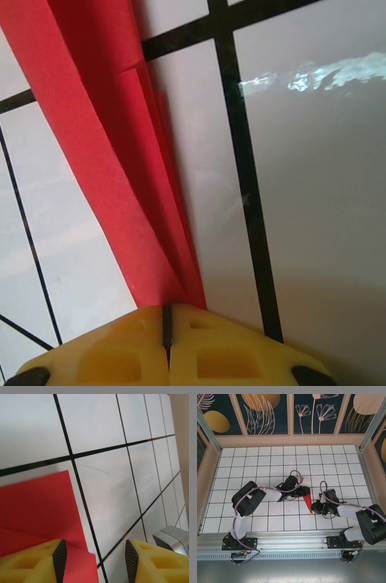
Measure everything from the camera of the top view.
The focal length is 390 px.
Need the farther of the surface at [237, 49] and the surface at [12, 9] from the camera. Tell me briefly.
The surface at [12, 9], by depth.
Need the farther of the surface at [28, 142] and the surface at [295, 184] from the camera. Tell me briefly.
The surface at [28, 142], by depth.
Need the farther of the surface at [60, 141] and the surface at [249, 350] from the camera. Tell me briefly.
The surface at [60, 141], by depth.
What's the range from the camera to the paper plane located at [98, 132]? A rough figure will do. Tell me briefly.
Close to 8 centimetres.
What's the spatial distance between the paper plane located at [98, 132] and the surface at [12, 9]? A rough figure will do. Tell me briefly.
4 centimetres or so.
How far away from the viewer does the surface at [137, 145] sit? A rough figure will do. Tell me briefly.
8 centimetres.
Now find how far the surface at [295, 184] is from the surface at [137, 145]. A rough figure will do. Tell me briefly.
Straight line: 3 centimetres.
